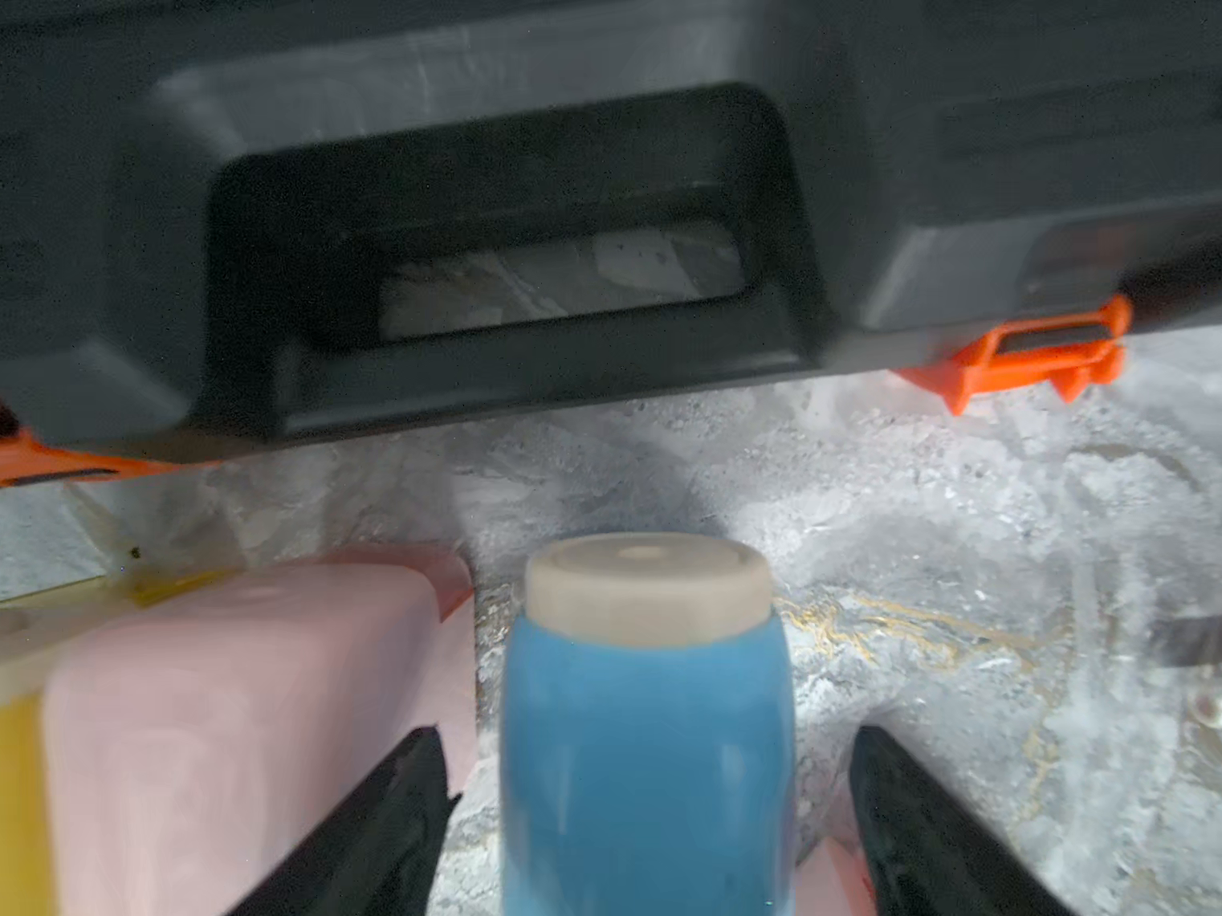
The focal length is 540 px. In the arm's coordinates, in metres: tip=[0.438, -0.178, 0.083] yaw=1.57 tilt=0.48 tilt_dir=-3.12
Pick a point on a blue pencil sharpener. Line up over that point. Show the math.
Blue pencil sharpener: at (646, 808)
Going straight down, the gripper lands at: (650, 761)
Gap right in the image ≈ -0.001 m
Gap up in the image ≈ -0.001 m
Image right, in the arm's axes = (cos(yaw), sin(yaw)) = (cos(1.57), sin(1.57)) = (0.001, 1.000)
Image up, in the arm's axes = (-sin(yaw), cos(yaw)) = (-1.000, 0.001)
Move = gap right · image right + gap up · image up = -0.001 · (0.001, 1.000) + (-0.001) · (-1.000, 0.001) = (0.001, -0.001) m
New position = tip + move = (0.438, -0.178) + (0.001, -0.001) = (0.439, -0.179) m
Length of the move = √(0.001² + (-0.001)²) = 0.001 m
Lined up already (within 0.02 m)? 0.001 < 0.02, so yes
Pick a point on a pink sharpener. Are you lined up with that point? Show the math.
Pink sharpener: at (242, 716)
Going straight down, the gripper lands at: (650, 761)
Gap right in the image ≈ -0.069 m
Gap up in the image ≈ 0.009 m
Image right, in the arm's axes = (cos(yaw), sin(yaw)) = (cos(1.57), sin(1.57)) = (0.001, 1.000)
Image up, in the arm's axes = (-sin(yaw), cos(yaw)) = (-1.000, 0.001)
Move = gap right · image right + gap up · image up = -0.069 · (0.001, 1.000) + 0.009 · (-1.000, 0.001) = (-0.009, -0.069) m
New position = tip + move = (0.438, -0.178) + (-0.009, -0.069) = (0.429, -0.247) m
Length of the move = √((-0.009)² + (-0.069)²) = 0.070 m
Lined up (within 0.02 m)? 0.070 ≥ 0.02, so no
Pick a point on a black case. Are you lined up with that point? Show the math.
Black case: at (474, 166)
Going straight down, the gripper lands at: (650, 761)
Gap right in the image ≈ -0.035 m
Gap up in the image ≈ 0.105 m
Image right, in the arm's axes = (cos(yaw), sin(yaw)) = (cos(1.57), sin(1.57)) = (0.001, 1.000)
Image up, in the arm's axes = (-sin(yaw), cos(yaw)) = (-1.000, 0.001)
Move = gap right · image right + gap up · image up = -0.035 · (0.001, 1.000) + 0.105 · (-1.000, 0.001) = (-0.105, -0.035) m
New position = tip + move = (0.438, -0.178) + (-0.105, -0.035) = (0.333, -0.213) m
Length of the move = √((-0.105)² + (-0.035)²) = 0.111 m
Lined up (within 0.02 m)? 0.111 ≥ 0.02, so no
